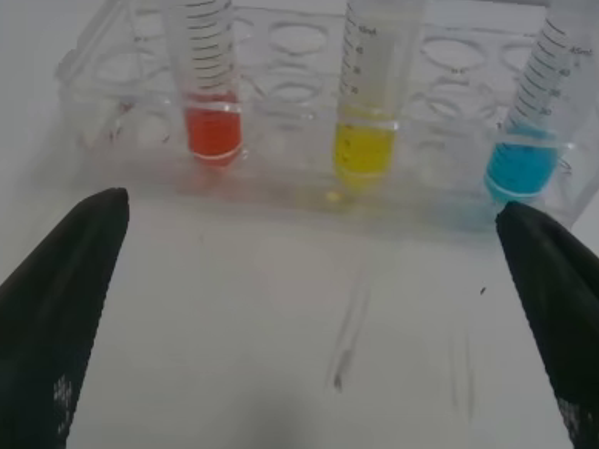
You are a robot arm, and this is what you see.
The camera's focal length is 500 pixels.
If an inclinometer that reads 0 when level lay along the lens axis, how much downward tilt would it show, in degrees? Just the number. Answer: 51
